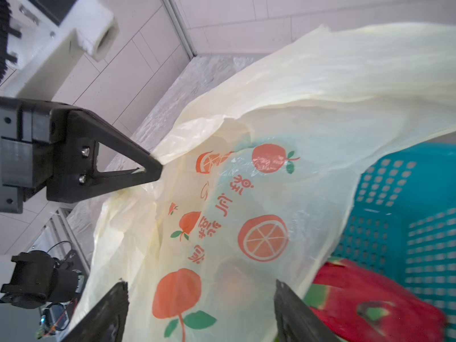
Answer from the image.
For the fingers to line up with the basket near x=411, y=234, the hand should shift 26 centimeters to the right.
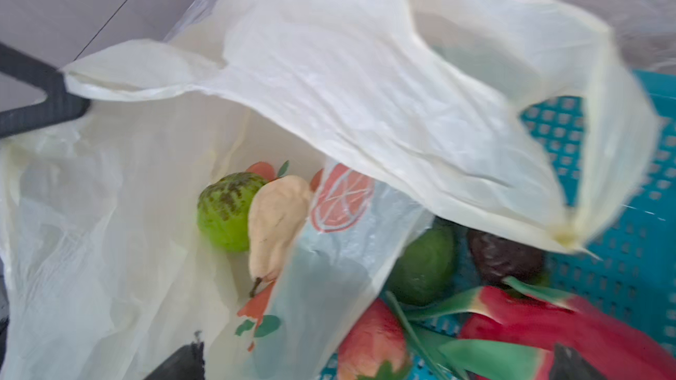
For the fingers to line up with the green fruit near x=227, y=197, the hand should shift 14 centimeters to the left.
